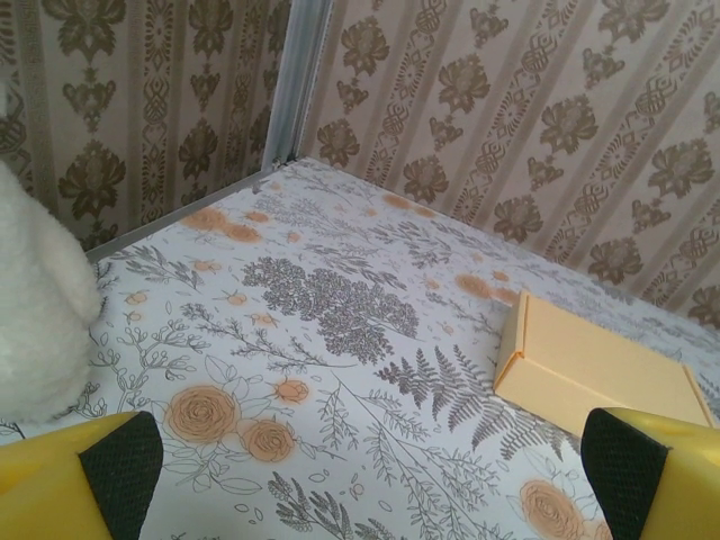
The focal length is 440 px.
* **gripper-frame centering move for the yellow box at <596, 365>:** Right by 17.6 cm, down by 13.9 cm.
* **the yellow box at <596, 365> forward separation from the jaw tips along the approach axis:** 20.0 cm.
